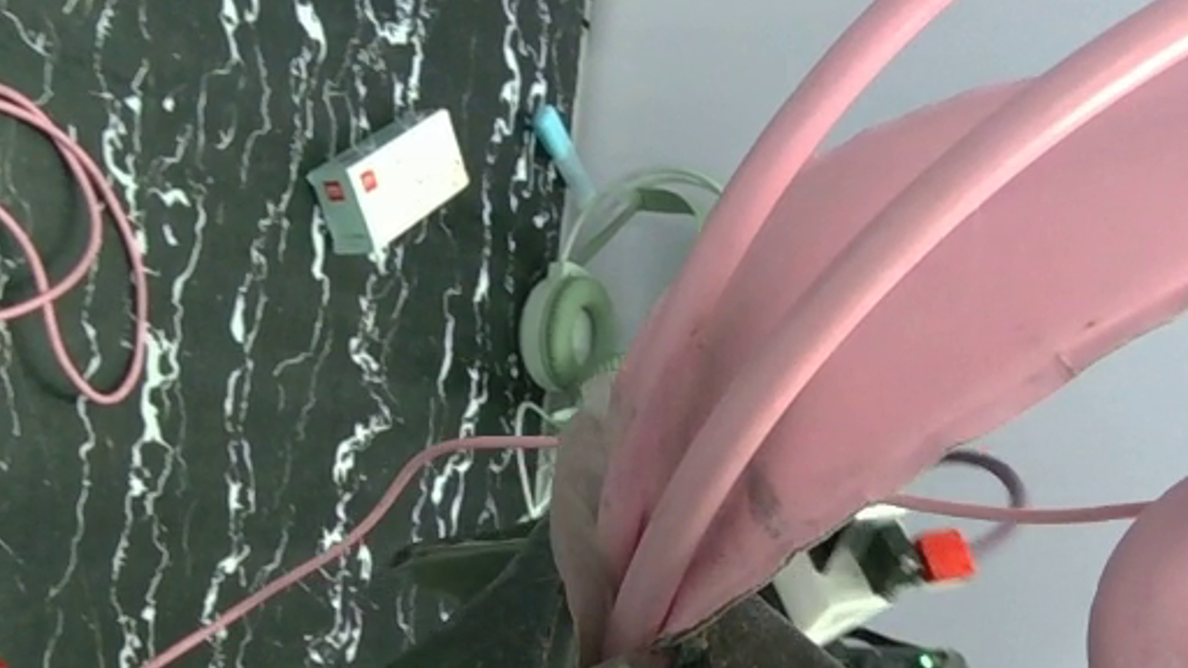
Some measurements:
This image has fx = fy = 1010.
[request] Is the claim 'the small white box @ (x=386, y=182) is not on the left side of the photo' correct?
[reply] No.
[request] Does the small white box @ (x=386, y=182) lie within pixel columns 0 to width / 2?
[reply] Yes.
